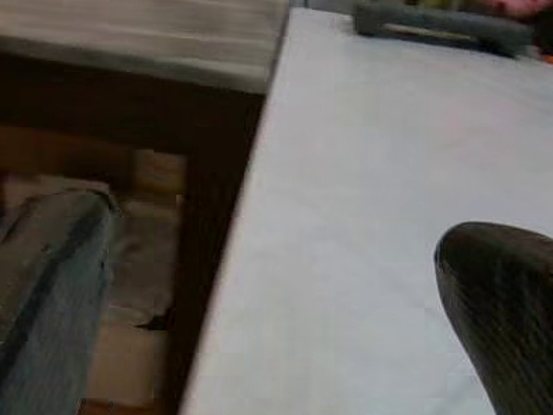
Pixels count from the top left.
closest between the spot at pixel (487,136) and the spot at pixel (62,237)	spot at pixel (62,237)
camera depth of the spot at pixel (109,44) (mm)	450
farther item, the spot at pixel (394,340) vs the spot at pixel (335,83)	spot at pixel (335,83)
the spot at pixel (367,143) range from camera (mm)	357
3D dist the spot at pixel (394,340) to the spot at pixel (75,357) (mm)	140
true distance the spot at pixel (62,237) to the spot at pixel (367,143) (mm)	296
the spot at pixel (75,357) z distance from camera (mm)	79
